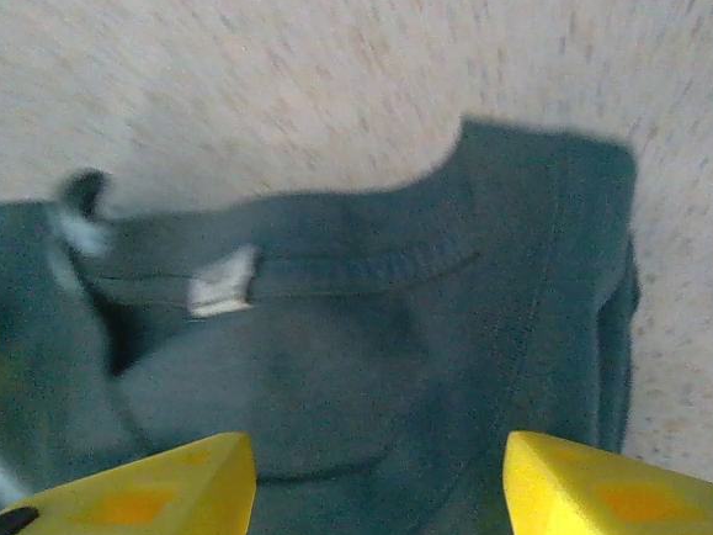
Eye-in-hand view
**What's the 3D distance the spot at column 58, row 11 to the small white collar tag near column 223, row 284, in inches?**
7.5 inches

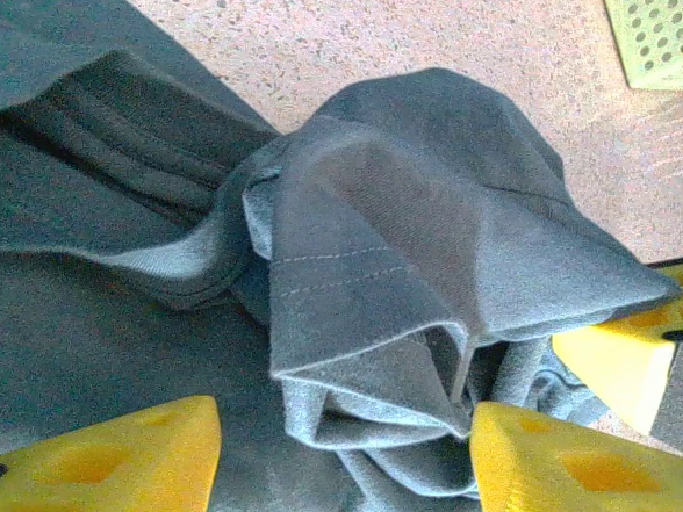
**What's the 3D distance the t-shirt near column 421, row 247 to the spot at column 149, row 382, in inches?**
3.7 inches

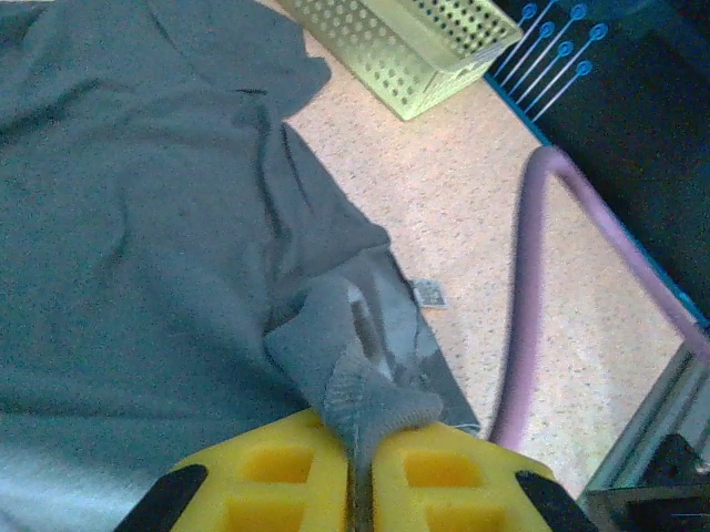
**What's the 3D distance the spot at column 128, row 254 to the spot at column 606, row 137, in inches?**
23.0 inches

